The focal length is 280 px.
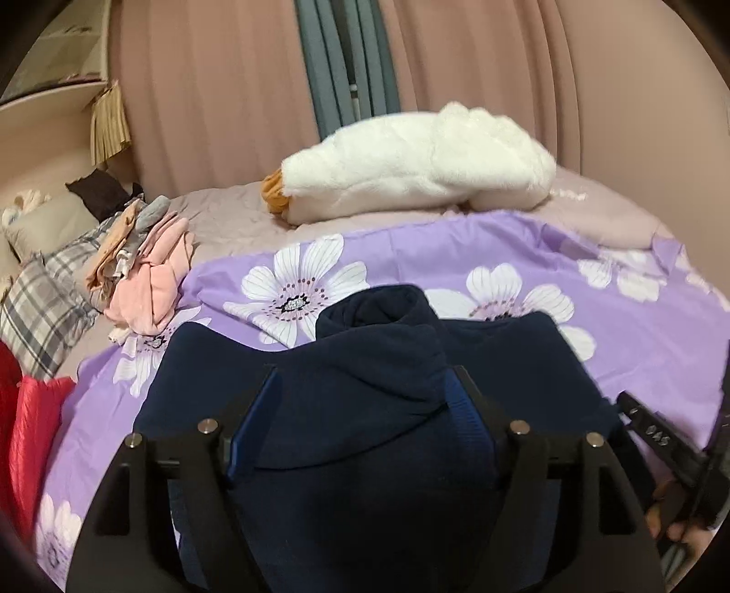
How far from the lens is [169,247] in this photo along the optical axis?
0.478m

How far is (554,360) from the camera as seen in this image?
0.226 meters

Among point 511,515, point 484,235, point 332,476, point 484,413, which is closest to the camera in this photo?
point 511,515

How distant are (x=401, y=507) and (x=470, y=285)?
0.999ft

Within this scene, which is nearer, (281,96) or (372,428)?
(372,428)

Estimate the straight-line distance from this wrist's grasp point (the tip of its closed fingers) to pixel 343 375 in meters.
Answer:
0.117

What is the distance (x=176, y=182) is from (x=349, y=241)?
46.59 inches

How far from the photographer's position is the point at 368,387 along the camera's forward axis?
0.228 m

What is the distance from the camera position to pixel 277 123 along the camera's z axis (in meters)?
0.945

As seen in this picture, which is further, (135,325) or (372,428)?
(135,325)

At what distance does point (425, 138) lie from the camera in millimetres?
417

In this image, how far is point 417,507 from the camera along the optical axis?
15.0 cm

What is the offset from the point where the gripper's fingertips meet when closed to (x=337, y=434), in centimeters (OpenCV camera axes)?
(-2.2, 7.2, 7.1)

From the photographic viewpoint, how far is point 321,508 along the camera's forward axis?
160mm

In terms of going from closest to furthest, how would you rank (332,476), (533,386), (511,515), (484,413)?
(511,515) → (484,413) → (332,476) → (533,386)

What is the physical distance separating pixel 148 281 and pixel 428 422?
1.751ft

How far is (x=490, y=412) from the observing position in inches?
3.16

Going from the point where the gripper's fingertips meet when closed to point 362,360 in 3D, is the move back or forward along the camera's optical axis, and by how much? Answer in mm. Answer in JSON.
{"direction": "forward", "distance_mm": 107}

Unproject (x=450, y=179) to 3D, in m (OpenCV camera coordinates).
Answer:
(0.134, -0.190, 0.405)

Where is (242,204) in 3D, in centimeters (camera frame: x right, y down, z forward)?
(-40.6, -30.9, 82.4)

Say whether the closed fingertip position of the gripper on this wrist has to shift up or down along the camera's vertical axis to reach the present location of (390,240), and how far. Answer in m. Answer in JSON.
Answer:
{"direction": "up", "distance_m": 0.122}

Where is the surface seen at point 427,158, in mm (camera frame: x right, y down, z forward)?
(101, -228, 410)

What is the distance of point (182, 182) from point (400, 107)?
1043 mm

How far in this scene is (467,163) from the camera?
0.394 meters

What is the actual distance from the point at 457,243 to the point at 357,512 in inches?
14.24

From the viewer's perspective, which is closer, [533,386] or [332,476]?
[332,476]

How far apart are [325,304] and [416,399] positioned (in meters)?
0.229
